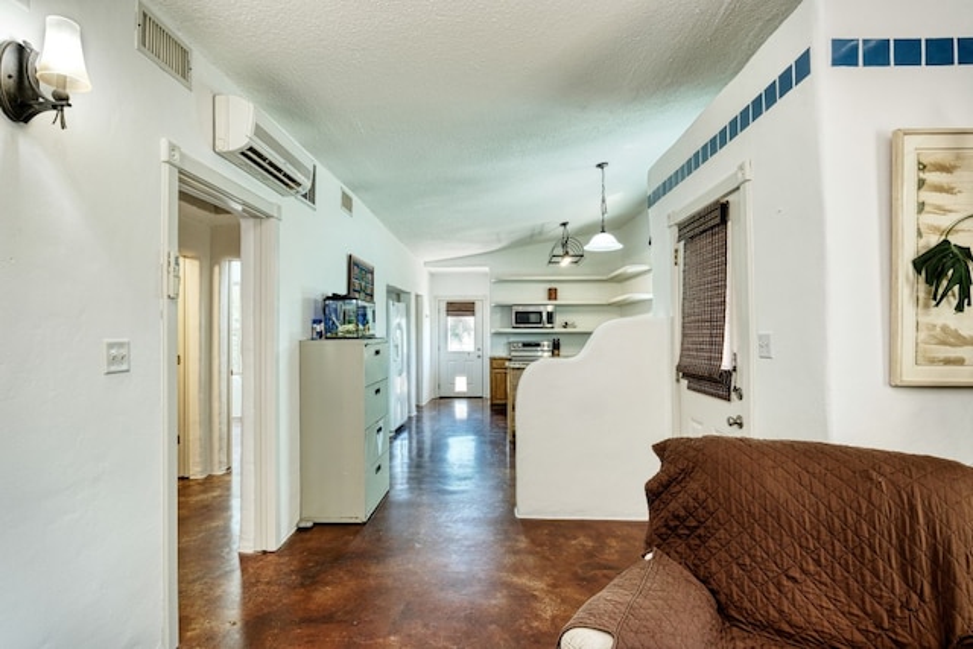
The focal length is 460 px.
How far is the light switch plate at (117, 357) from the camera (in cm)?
159.0
